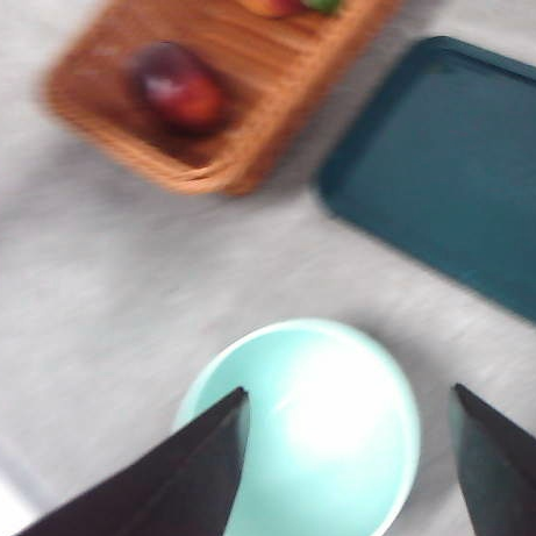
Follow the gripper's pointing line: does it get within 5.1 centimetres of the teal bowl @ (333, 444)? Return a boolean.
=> false
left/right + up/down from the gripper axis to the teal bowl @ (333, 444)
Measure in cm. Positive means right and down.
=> [-0.8, 12.7]
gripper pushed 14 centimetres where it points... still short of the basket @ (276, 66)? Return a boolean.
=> true
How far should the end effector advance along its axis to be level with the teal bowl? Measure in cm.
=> 14.2
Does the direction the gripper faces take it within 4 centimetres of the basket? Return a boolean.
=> false
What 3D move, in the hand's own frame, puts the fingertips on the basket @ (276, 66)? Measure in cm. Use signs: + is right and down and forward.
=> [-5.4, -7.7, 33.4]
